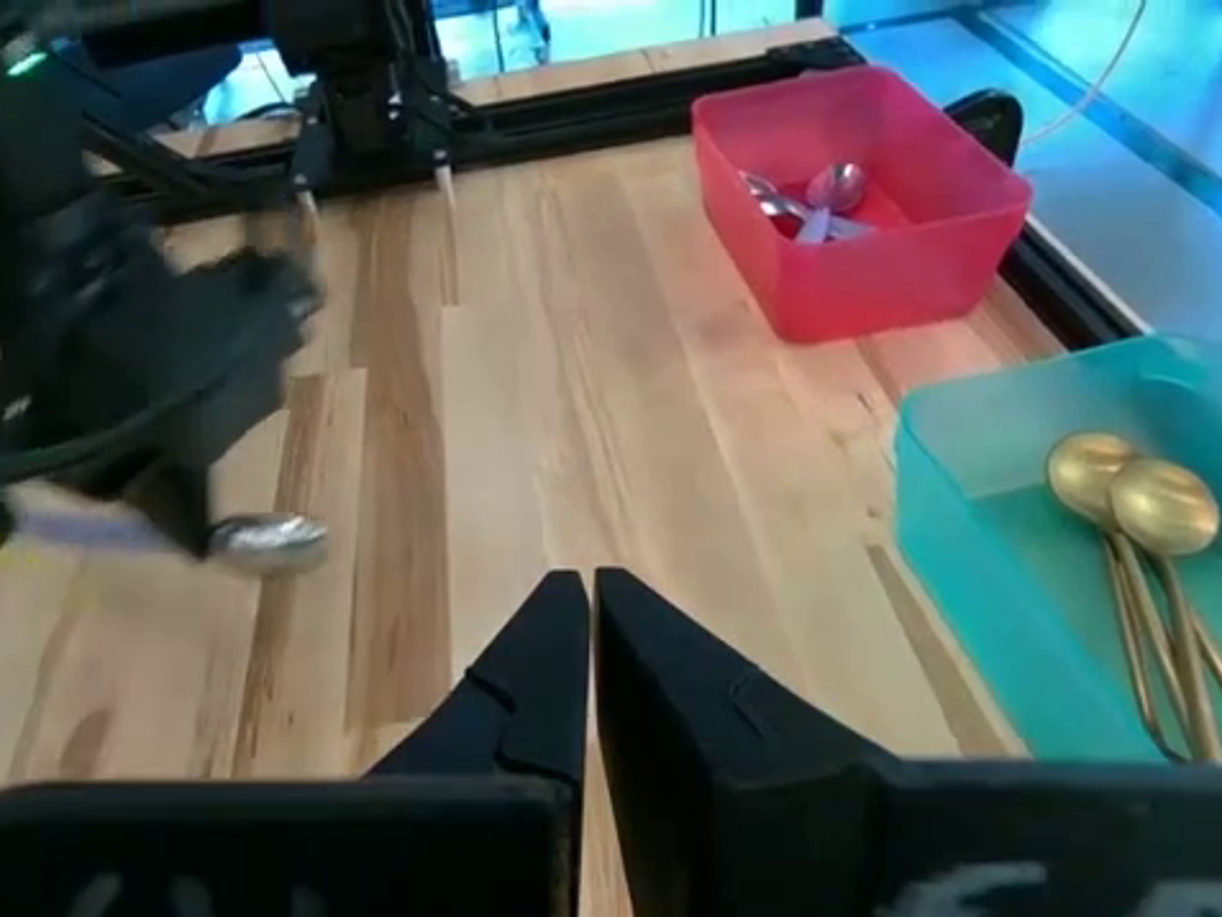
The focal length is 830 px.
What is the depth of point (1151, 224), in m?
1.900
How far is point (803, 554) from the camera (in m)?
0.355
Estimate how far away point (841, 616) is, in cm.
33.1
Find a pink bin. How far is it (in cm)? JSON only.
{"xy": [897, 277], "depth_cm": 41.1}
